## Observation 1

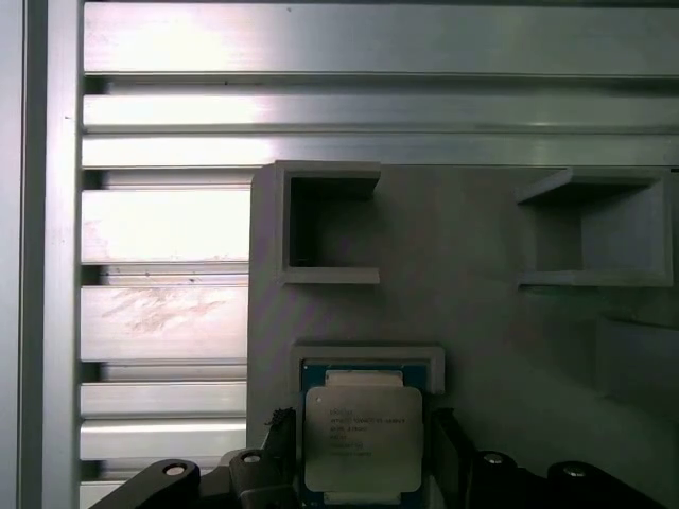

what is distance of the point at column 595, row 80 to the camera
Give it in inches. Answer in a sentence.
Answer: The depth of the point at column 595, row 80 is 7.1 inches.
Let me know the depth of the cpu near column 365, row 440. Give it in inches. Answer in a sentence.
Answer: By my estimate, the cpu near column 365, row 440 is 5.9 inches from the camera.
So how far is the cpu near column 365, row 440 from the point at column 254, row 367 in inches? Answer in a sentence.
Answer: The point at column 254, row 367 lies at a distance from the cpu near column 365, row 440 of about 2.0 inches.
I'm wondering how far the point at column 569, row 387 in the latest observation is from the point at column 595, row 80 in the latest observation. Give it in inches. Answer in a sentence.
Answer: Measured point to point, the point at column 595, row 80 in the latest observation and the point at column 569, row 387 in the latest observation are 5.2 inches apart.
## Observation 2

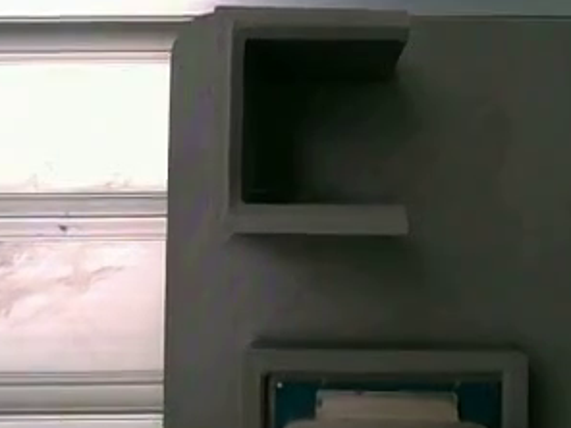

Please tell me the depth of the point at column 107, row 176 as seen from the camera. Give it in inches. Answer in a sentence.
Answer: The camera's distance to the point at column 107, row 176 comes out to 6.9 inches.
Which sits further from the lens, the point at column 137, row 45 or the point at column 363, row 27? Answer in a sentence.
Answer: Given the point at column 363, row 27 and the point at column 137, row 45, the farther one from the lens is the point at column 137, row 45.
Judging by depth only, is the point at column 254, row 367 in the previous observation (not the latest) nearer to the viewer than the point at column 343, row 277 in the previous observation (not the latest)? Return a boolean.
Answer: false
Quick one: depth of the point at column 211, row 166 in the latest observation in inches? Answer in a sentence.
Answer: The distance between the lens and the point at column 211, row 166 in the latest observation is 6.6 inches.
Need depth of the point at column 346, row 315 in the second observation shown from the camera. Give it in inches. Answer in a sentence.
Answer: The point at column 346, row 315 in the second observation shown lies at roughly 6.6 inches from the camera.
